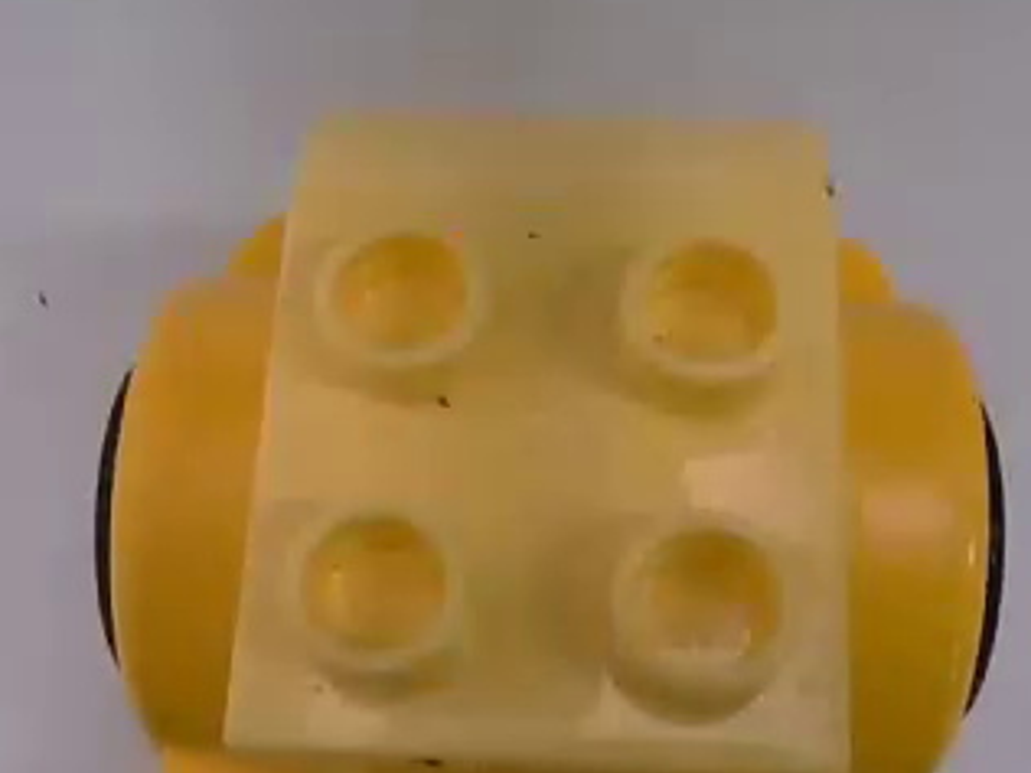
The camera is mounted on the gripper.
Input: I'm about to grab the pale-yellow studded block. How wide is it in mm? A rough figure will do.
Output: About 33mm, judging by the image.
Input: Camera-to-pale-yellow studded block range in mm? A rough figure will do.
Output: Depth: 70mm.
